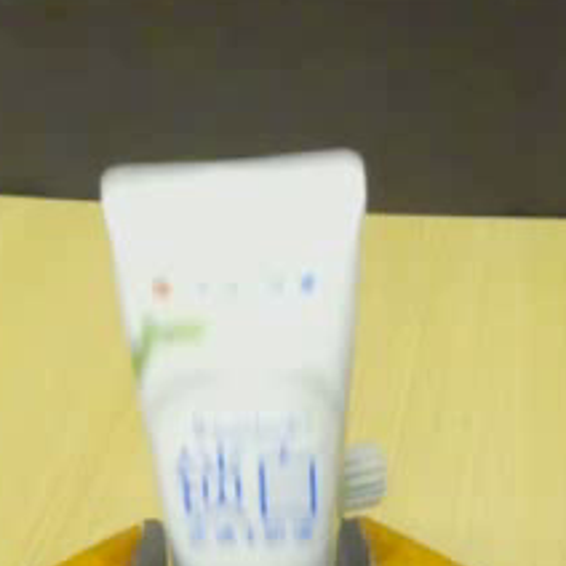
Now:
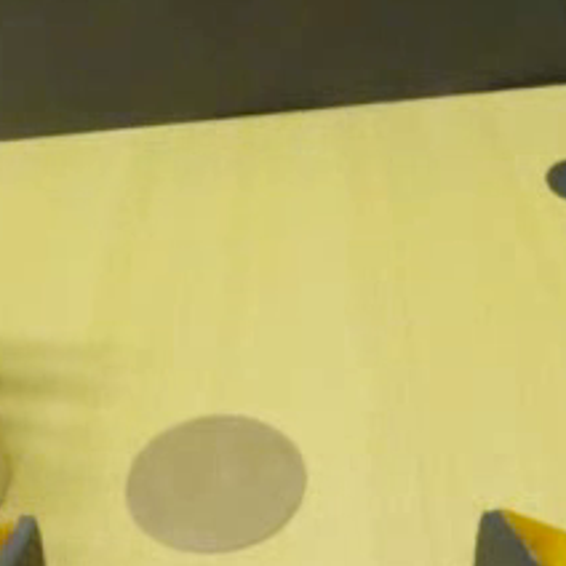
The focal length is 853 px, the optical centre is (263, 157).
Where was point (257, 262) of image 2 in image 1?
out of view
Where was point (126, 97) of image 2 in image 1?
[553, 179]
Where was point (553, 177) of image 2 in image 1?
out of view
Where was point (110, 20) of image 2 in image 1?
[563, 70]
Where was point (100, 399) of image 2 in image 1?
out of view
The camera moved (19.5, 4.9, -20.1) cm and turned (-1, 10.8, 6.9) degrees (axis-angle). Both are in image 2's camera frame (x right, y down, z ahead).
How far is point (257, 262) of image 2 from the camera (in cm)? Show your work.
In image 1: out of view, so can't triangulate
Depth by eye ~ 54.9 cm
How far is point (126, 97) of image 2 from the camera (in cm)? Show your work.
In image 1: (553, 179)
Lens distortion: too large to triangulate
Depth by eye ~ 71.7 cm
